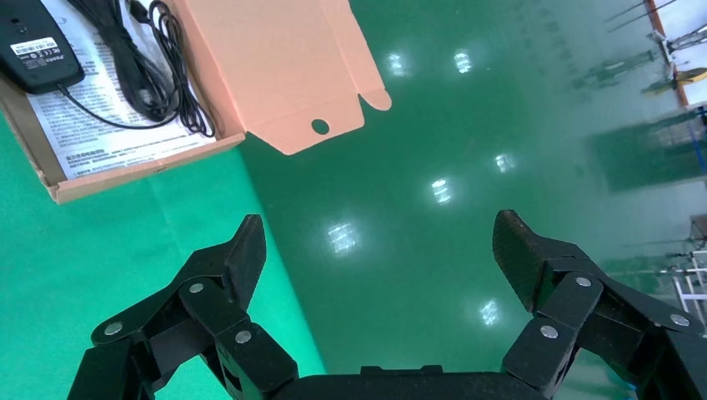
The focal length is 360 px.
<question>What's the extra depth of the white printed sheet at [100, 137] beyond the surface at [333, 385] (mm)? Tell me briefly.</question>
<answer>Something like 287 millimetres.</answer>
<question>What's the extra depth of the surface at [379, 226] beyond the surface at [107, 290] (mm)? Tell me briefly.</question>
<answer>Something like 244 millimetres.</answer>
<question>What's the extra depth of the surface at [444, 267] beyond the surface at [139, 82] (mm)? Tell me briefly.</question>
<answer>Something like 286 millimetres.</answer>
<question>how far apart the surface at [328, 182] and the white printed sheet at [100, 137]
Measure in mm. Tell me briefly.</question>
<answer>Just about 278 millimetres.</answer>
